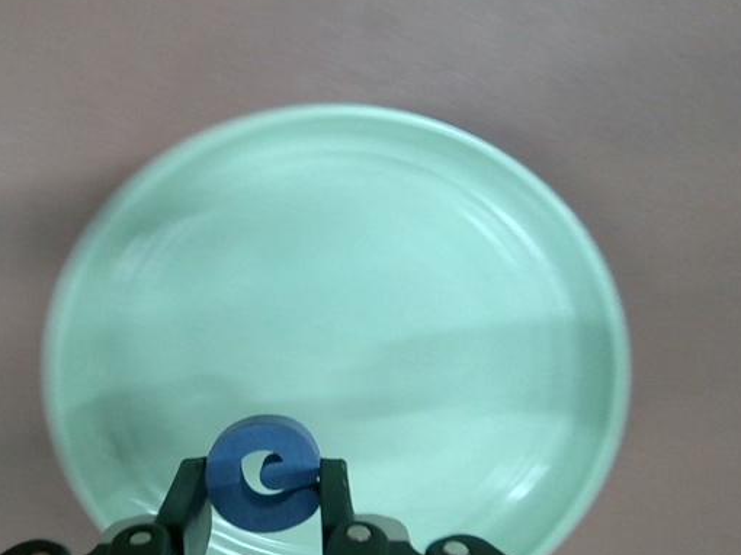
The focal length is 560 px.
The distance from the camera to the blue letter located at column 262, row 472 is 145 mm.
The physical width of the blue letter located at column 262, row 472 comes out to 29 mm.
